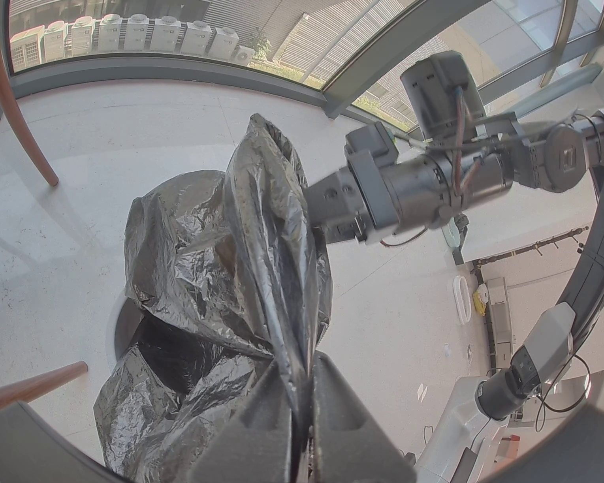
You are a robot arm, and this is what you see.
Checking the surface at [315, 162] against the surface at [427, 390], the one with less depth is the surface at [315, 162].
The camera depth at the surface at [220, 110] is 574 millimeters.
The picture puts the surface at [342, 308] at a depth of 679 millimeters.
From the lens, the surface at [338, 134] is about 981 millimeters away.
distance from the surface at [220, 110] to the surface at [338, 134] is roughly 626 millimeters
